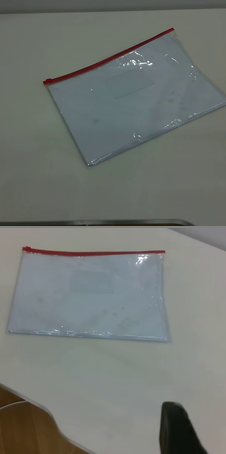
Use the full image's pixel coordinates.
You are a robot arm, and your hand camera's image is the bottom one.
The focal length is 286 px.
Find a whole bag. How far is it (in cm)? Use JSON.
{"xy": [91, 294], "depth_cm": 61.3}
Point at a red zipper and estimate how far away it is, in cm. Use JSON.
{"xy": [91, 253], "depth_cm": 67.8}
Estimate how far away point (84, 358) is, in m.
0.531
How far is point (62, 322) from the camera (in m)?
0.570
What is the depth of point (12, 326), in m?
0.557
